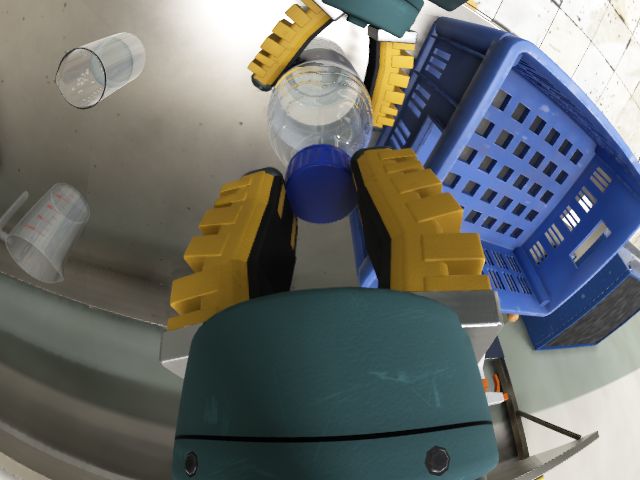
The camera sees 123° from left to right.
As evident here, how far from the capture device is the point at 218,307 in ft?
0.23

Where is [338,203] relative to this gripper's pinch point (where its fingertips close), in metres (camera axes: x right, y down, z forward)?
(0.007, -0.001, 0.006)

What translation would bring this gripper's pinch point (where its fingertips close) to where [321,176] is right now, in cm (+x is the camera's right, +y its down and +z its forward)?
(-0.1, -1.1, -0.3)

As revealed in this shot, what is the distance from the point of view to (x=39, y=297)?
464 mm

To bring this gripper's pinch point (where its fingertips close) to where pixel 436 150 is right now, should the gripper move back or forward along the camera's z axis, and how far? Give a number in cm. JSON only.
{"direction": "forward", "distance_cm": 11.0}

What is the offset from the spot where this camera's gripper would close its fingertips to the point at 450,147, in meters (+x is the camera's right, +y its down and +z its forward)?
(0.100, -0.058, 0.091)

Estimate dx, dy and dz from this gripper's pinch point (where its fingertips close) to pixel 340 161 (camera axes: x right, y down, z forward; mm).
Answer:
(7, -17, -4)

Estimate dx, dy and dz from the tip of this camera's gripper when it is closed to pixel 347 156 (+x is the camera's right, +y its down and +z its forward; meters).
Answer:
(0.010, -0.021, 0.004)

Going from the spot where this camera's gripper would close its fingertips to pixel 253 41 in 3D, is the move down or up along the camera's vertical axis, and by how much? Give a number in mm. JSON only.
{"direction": "up", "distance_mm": 213}

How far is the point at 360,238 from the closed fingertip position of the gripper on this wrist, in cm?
24.5

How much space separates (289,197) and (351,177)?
0.03 m

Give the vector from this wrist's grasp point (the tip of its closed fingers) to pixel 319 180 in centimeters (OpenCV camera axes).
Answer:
(-0.1, -1.0, -0.2)

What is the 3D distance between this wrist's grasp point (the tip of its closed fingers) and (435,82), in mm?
229

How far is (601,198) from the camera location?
0.34 meters

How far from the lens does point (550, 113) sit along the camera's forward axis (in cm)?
32.0

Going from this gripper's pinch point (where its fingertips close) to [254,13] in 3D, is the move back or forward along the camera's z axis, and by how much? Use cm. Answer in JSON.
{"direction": "forward", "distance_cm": 14.1}

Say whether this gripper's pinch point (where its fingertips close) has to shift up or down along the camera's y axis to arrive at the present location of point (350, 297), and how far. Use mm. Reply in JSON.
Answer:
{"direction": "down", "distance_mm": 23}

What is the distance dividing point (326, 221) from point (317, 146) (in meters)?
0.03

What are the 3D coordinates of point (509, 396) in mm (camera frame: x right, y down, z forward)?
(547, 452, 658)

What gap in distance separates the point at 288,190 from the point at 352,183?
0.03 metres
